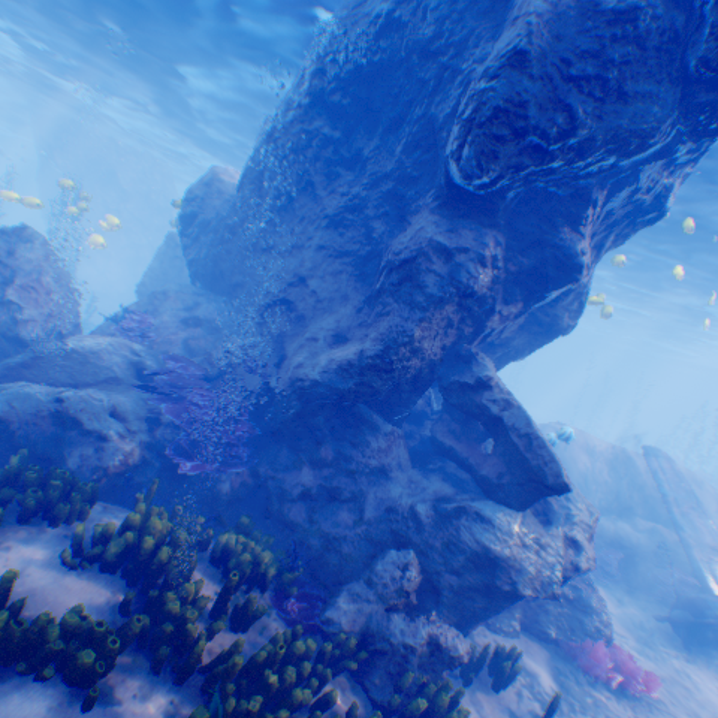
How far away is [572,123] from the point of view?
267 inches

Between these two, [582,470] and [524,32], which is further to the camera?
[582,470]

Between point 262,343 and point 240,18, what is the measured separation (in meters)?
10.3

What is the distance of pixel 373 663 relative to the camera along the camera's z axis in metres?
6.66

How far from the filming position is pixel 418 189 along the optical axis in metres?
9.59

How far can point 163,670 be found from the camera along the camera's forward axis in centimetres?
523

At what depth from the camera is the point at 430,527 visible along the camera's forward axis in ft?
26.6

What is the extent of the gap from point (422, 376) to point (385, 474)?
2.06 m

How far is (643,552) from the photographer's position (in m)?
15.7

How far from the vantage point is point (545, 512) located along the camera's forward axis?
358 inches

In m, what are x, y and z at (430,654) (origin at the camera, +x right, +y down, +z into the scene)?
(1.06, 4.35, 6.69)

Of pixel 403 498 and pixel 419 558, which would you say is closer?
pixel 419 558

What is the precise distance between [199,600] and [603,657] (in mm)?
8181

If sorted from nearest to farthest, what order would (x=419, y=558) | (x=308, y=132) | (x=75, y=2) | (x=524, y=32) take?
(x=524, y=32) → (x=419, y=558) → (x=308, y=132) → (x=75, y=2)

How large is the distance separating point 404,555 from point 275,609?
2.12m

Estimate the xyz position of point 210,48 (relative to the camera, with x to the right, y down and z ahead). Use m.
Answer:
(-5.11, -10.80, 18.07)

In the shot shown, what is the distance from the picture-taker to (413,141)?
379 inches

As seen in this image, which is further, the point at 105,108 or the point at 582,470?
the point at 105,108

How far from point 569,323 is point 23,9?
2380 cm

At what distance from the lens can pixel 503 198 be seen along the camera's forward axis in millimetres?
8492

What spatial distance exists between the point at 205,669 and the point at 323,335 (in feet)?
20.1

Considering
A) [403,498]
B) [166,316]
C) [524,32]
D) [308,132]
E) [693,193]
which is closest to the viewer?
[524,32]

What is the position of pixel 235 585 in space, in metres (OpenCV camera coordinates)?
(-1.77, 3.31, 6.89)
